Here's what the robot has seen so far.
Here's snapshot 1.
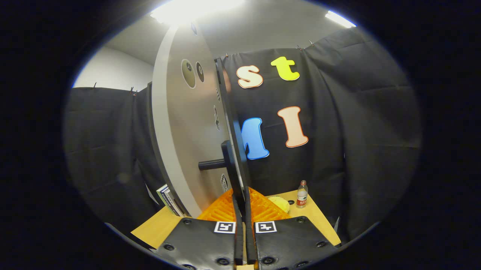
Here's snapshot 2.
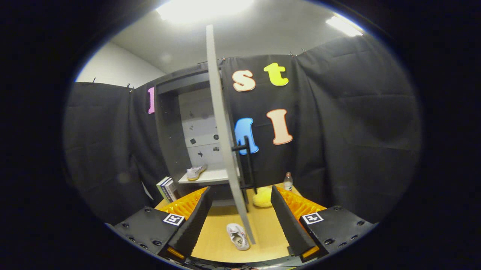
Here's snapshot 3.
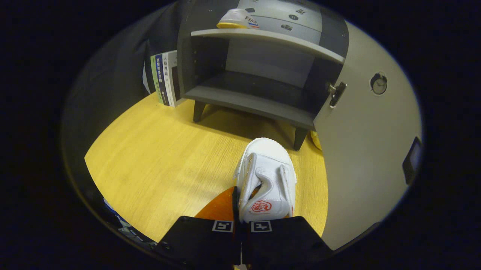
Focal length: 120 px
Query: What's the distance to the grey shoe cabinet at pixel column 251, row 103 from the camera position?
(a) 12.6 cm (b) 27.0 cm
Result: (b)
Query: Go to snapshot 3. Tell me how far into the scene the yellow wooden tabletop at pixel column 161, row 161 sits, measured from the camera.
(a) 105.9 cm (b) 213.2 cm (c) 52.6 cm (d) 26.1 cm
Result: (d)
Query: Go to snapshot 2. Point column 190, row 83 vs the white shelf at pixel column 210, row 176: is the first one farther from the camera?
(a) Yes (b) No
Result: (b)
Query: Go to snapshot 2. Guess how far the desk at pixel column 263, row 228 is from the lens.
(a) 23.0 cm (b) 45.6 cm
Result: (b)
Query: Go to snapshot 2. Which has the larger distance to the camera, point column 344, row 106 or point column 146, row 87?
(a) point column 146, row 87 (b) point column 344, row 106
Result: (a)
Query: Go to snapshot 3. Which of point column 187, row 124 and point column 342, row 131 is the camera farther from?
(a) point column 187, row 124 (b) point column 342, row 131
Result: (a)
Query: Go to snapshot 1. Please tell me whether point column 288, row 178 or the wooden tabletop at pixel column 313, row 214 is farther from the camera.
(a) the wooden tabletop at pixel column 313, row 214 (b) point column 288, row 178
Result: (b)
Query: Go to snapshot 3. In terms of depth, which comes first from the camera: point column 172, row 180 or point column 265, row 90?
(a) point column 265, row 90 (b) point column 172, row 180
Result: (b)
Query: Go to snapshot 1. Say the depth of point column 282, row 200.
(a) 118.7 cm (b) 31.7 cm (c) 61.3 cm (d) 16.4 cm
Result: (c)
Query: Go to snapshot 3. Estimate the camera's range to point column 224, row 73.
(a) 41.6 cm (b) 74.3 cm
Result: (a)
